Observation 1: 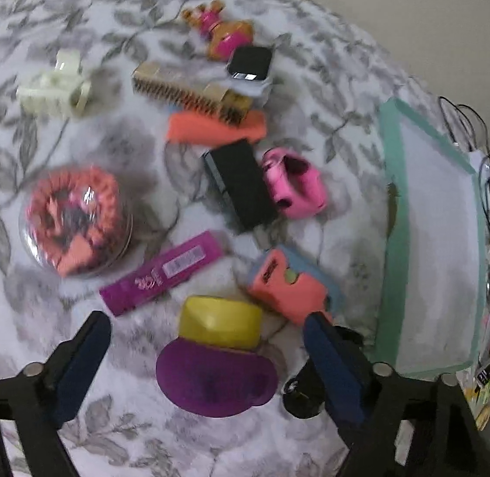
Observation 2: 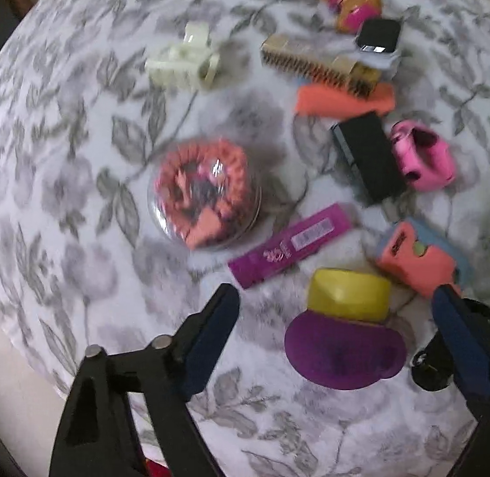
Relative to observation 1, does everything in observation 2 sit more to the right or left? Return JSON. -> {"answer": "right"}
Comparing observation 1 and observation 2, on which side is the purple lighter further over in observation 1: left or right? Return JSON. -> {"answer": "left"}
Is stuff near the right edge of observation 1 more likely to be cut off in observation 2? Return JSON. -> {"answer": "yes"}
